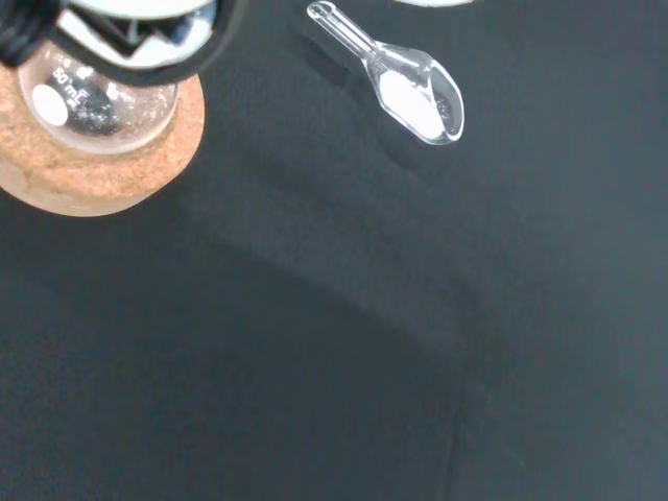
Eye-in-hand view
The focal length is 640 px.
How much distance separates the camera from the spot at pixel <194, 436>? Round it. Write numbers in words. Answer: twenty-four centimetres
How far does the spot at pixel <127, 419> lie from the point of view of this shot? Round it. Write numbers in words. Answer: twenty-three centimetres
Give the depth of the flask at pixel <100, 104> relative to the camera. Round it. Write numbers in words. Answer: twenty centimetres
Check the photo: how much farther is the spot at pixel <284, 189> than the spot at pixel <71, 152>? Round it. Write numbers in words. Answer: nine centimetres
